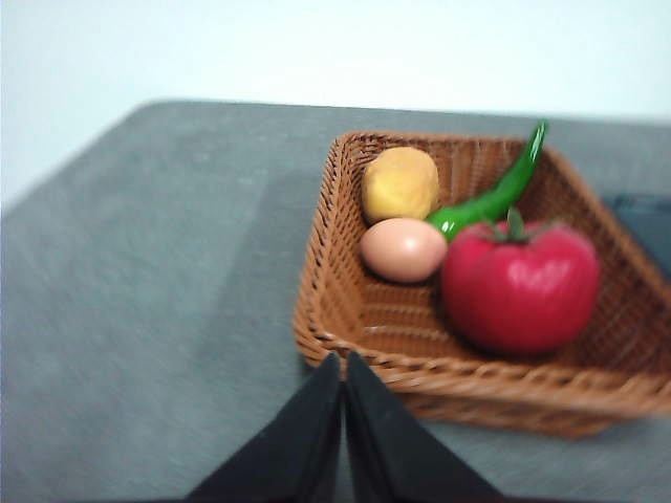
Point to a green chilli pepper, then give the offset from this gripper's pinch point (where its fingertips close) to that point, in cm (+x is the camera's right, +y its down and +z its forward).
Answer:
[493, 194], offset (11.9, -7.6, 26.0)

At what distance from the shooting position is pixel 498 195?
15.04 inches

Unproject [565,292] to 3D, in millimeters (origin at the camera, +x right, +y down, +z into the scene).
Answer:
(110, 20, 237)

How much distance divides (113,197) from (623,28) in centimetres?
68.8

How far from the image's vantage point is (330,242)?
27.8cm

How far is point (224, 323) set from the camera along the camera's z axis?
0.303 meters

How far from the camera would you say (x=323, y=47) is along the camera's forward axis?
66.2 centimetres

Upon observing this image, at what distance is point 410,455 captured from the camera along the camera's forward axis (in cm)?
7.6

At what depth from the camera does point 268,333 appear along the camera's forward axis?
297 mm

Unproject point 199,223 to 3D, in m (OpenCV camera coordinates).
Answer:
(-0.122, -0.024, 0.406)

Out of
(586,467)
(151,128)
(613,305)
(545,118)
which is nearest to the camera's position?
(586,467)

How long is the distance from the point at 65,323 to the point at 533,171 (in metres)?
0.366

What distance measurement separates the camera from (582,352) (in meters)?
0.282

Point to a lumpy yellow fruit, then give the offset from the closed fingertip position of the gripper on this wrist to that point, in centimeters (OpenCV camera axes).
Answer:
[399, 183], offset (4.0, -8.0, 22.5)

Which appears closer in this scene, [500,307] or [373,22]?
[500,307]

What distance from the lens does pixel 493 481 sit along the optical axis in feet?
0.739

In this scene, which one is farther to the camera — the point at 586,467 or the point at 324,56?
the point at 324,56

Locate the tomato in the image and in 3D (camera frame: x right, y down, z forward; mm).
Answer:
(519, 285), at (88, 17, 238)

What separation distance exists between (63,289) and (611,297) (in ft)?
1.143

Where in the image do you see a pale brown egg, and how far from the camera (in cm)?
[404,248], 30.8 cm

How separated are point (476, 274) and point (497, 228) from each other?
1.40 inches
